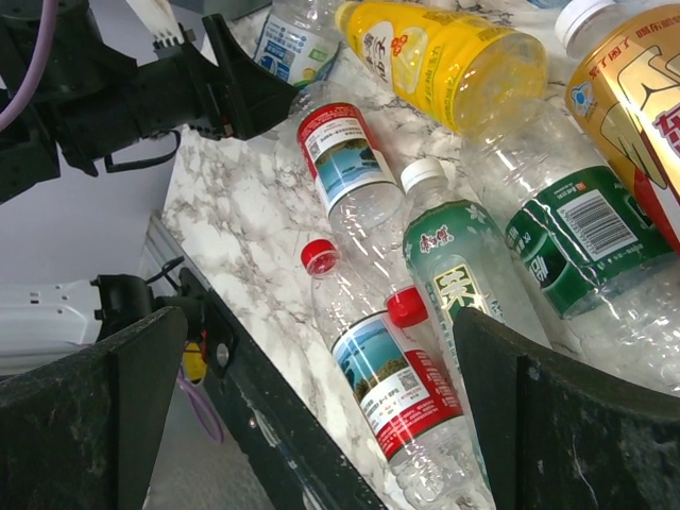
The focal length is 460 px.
<question>Were the photo reflected across its horizontal midline, where would the gold-and-red bottle at pixel (677, 100) end up, left or right?</question>
<answer>right</answer>
<question>Is this statement true or false: the gold-and-red bottle at pixel (677, 100) is not to the left of the yellow bottle at pixel (458, 63)?</question>
<answer>true</answer>
<question>In the camera image, which way should you not move to go from the green label at pixel (583, 236) toward the yellow bottle at pixel (458, 63), right or left?</question>
<answer>right</answer>
